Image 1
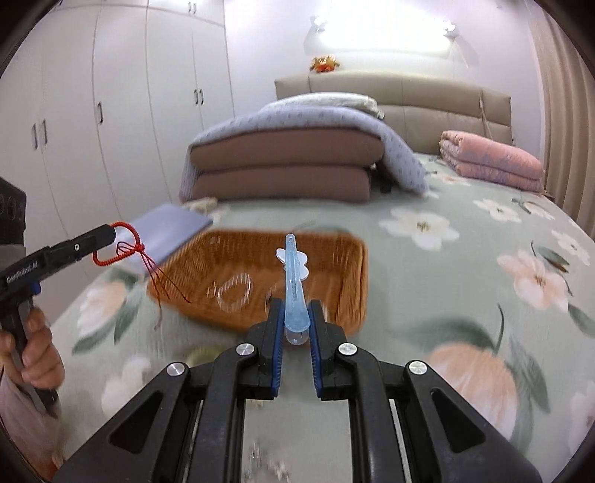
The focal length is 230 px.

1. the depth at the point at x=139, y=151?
Around 104.9 centimetres.
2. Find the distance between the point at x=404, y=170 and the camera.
I'd say 59.1 centimetres.
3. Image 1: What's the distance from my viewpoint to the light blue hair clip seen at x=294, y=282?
Maybe 13.4 centimetres.
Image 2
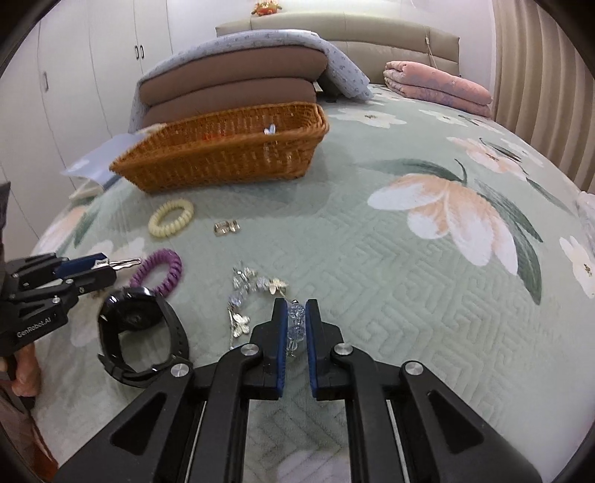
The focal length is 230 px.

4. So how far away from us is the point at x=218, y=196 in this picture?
About 24.2 centimetres from the camera.
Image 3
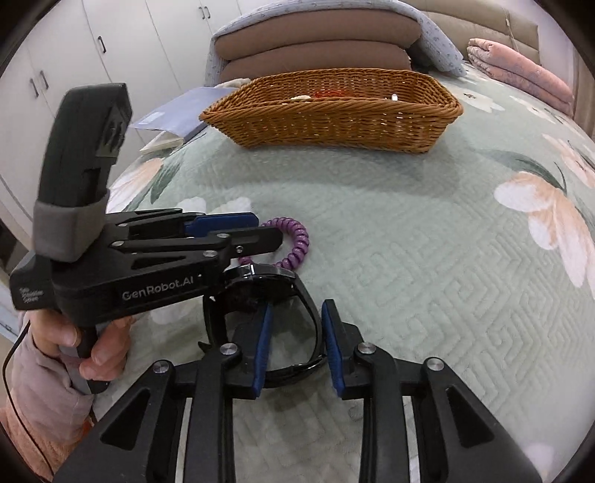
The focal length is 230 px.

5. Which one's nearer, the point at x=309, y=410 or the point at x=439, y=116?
Should be the point at x=309, y=410.
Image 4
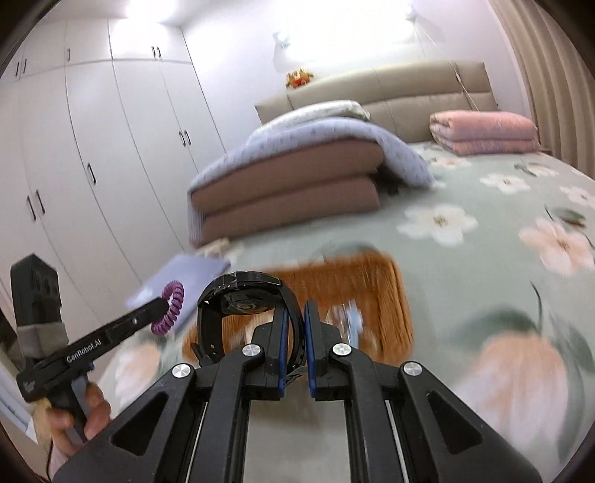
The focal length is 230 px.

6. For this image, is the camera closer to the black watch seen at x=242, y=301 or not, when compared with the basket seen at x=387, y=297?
yes
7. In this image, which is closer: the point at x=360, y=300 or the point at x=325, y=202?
Pretty sure it's the point at x=360, y=300.
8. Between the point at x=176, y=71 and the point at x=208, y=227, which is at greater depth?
The point at x=176, y=71.
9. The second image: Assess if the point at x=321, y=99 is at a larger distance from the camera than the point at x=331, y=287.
yes
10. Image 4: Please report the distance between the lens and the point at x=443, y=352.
The camera is 20.7 centimetres from the point at x=443, y=352.
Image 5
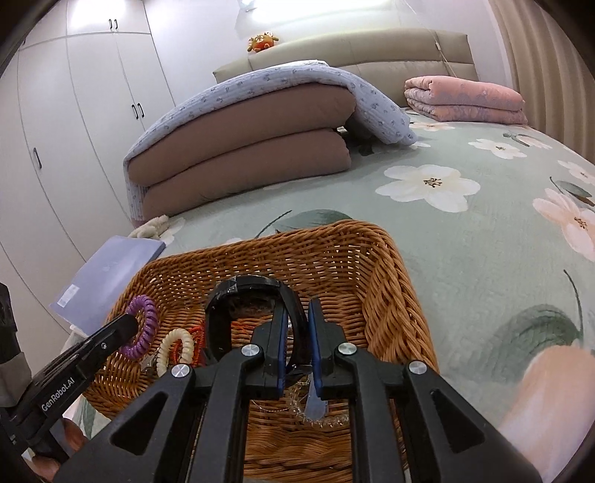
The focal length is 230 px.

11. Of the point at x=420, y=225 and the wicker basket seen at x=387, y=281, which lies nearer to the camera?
The wicker basket seen at x=387, y=281 is closer.
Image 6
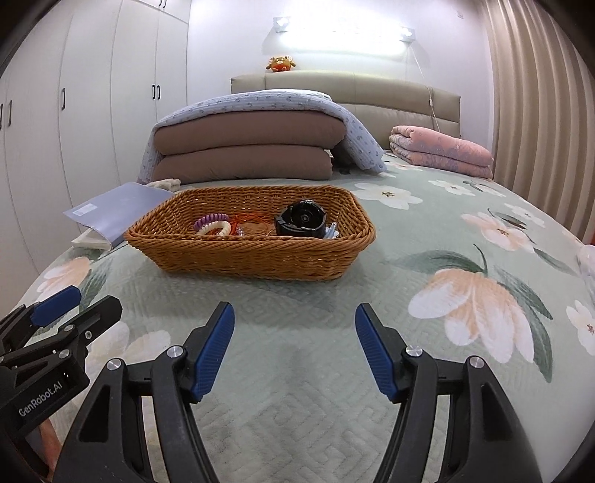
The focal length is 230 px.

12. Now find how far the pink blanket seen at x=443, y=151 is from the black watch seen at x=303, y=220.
They're about 116.2 centimetres apart.
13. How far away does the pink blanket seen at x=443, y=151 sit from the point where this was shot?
98.8 centimetres, roughly.
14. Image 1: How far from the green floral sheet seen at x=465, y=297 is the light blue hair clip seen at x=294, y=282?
Estimated: 30.1 centimetres.
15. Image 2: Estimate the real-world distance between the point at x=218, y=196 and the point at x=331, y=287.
roughly 16.7 centimetres
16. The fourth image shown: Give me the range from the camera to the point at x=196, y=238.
About 82.6 centimetres.
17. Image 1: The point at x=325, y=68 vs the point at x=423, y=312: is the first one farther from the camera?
yes
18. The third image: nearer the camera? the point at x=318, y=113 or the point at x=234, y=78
The point at x=318, y=113 is nearer.
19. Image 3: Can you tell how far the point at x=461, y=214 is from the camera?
Depth: 14.6 centimetres.
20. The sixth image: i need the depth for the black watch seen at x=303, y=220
Its depth is about 30.1 centimetres.
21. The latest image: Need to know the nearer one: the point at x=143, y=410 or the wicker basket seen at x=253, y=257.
The point at x=143, y=410 is closer to the camera.
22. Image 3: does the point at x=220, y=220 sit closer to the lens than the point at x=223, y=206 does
yes
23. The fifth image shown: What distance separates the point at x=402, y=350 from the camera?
10.6 centimetres or so.
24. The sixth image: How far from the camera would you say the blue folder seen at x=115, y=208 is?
Close to 38.4 centimetres.
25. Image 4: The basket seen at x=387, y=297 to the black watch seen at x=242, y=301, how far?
It comes to 21.1 centimetres.
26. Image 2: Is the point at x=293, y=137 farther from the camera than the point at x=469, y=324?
yes
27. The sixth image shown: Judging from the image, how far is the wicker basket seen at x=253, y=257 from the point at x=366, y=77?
About 178.7 centimetres, straight-line.
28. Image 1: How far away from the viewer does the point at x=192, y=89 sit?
That's 129.8 centimetres.
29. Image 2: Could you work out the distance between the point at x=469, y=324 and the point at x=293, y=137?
About 21.3 centimetres, straight-line.
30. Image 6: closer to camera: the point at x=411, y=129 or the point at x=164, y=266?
The point at x=164, y=266.
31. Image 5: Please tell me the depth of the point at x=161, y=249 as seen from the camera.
I'd say 41.9 centimetres.
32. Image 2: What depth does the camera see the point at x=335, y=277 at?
I'd say 15.5 centimetres.
